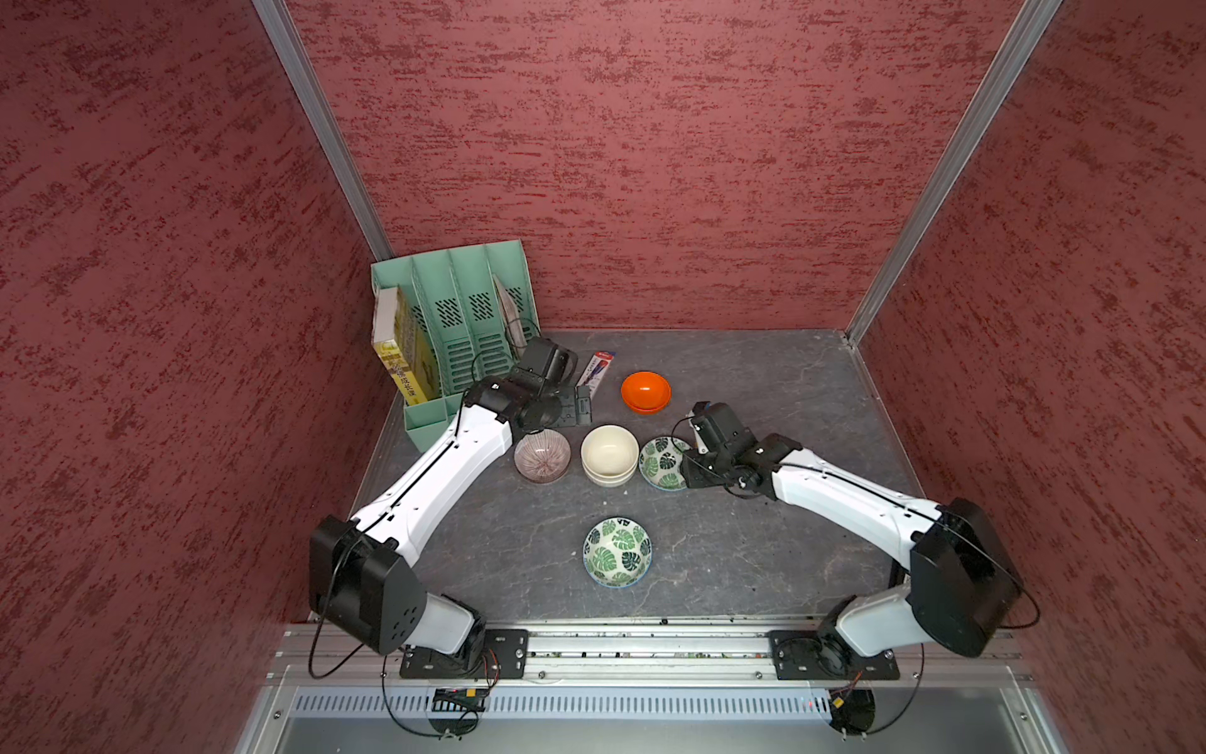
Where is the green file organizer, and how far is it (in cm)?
(470, 303), 113.9 cm
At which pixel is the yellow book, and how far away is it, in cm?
(405, 344), 89.7 cm
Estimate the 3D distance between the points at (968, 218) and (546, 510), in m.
1.004
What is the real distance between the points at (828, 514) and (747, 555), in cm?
36.1
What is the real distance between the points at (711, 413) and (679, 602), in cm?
37.9
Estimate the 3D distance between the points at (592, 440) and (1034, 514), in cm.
75.7
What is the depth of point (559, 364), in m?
0.643
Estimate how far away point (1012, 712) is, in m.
0.713
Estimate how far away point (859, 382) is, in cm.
115.0
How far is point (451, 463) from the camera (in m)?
0.490
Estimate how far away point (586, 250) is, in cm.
107.4
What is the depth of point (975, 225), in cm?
86.1
